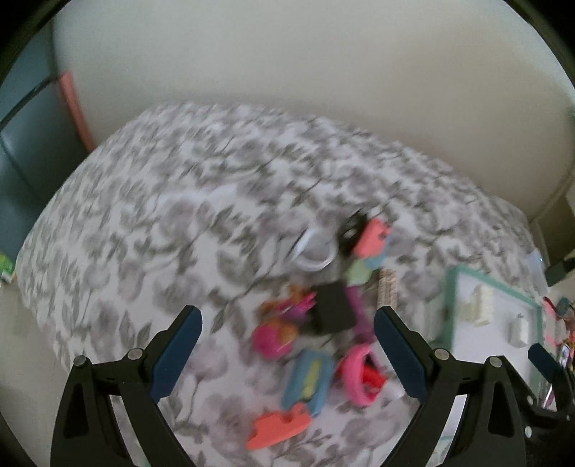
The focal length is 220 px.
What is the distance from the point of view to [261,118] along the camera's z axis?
46.3 centimetres

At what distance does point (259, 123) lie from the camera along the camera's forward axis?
0.448 m

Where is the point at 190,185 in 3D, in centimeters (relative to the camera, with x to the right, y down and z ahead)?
(-16.1, -10.3, 33.8)

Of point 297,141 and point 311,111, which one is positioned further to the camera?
point 311,111

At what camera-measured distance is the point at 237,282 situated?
255mm

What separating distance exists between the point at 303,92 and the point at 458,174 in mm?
435

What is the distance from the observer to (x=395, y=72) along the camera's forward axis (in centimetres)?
32.8

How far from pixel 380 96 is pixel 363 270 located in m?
0.423

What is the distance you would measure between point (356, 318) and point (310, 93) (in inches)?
20.26

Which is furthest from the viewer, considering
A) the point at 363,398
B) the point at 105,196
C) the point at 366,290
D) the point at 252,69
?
the point at 252,69

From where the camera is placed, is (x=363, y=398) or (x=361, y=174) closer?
(x=363, y=398)

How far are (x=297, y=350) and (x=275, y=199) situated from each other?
0.693ft

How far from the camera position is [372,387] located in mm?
177

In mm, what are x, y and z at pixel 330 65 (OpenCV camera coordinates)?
(101, -419, 374)

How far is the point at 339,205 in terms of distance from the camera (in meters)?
0.321

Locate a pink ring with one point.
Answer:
(356, 374)

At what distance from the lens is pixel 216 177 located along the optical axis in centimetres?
34.7

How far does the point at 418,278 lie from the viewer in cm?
26.2
